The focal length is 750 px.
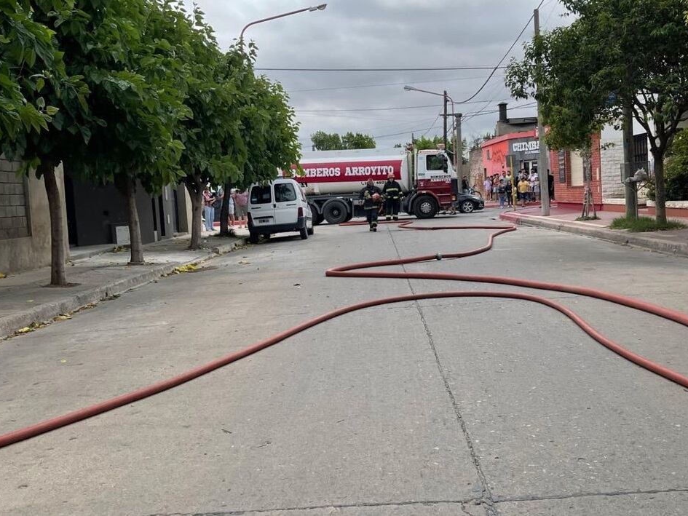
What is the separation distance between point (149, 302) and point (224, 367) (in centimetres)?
522

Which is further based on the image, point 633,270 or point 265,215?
point 265,215

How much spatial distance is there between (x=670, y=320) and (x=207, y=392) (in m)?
4.71

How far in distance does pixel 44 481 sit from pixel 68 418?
105cm

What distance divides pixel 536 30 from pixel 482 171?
38482mm

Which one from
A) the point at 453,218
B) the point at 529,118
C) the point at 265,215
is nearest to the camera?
the point at 265,215

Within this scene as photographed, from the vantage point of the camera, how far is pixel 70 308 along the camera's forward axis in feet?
36.1

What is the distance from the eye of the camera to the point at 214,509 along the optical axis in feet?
11.8

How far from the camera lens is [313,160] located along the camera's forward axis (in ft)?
107

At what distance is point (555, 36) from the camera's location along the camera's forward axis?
1623cm

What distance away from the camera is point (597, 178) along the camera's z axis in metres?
28.8

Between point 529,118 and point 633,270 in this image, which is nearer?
point 633,270

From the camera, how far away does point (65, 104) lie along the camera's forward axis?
403 inches

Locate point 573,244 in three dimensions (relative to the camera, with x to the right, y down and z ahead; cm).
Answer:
(523, -30, 1708)

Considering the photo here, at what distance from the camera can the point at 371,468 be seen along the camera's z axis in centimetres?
399

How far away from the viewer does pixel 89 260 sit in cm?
1857

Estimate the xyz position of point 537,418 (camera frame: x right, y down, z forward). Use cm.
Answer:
(120, 99, 465)

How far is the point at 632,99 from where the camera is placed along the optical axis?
15672 mm

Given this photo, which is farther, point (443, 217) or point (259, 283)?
point (443, 217)

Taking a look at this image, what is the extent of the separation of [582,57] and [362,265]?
6.68 meters

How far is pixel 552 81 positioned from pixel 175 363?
1239 cm

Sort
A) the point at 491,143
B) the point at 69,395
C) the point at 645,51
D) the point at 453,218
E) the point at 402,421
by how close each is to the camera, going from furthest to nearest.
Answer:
1. the point at 491,143
2. the point at 453,218
3. the point at 645,51
4. the point at 69,395
5. the point at 402,421

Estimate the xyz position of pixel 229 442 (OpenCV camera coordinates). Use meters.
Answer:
(-0.69, 1.11, 4.54)
